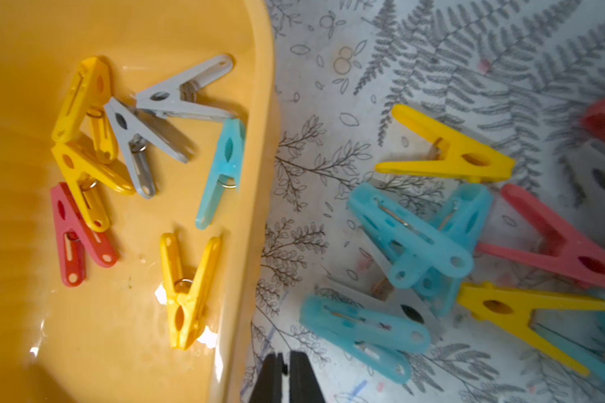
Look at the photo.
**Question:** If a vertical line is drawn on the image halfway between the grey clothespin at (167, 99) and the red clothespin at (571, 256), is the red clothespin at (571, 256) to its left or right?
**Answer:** Right

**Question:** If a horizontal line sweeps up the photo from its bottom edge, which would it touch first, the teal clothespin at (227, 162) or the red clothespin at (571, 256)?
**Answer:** The red clothespin

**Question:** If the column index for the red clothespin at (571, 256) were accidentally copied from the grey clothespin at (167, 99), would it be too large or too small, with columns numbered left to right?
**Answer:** Too small

